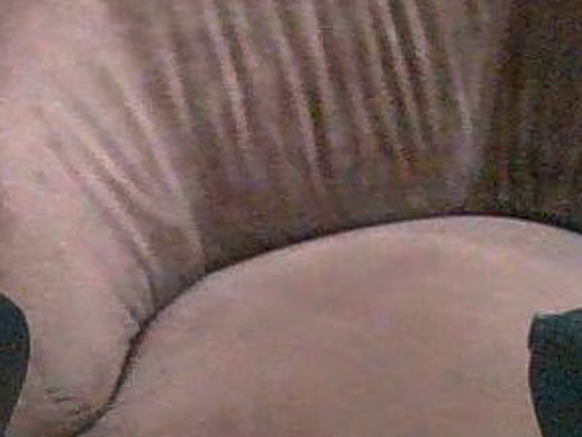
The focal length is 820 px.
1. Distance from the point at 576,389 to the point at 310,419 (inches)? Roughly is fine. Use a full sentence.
The straight-line distance between the point at 310,419 and the point at 576,389 is 22 in.
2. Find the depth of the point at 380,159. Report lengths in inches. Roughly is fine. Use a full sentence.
The point at 380,159 lies at roughly 35 in from the camera.
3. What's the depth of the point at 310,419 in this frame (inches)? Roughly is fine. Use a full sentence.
From the lens, the point at 310,419 is about 25 in away.
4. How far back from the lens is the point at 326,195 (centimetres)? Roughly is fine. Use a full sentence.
The point at 326,195 has a depth from the camera of 87 cm.
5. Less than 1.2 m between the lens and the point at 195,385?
Yes.
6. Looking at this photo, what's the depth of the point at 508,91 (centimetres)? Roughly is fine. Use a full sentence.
The point at 508,91 is at a depth of 86 cm.
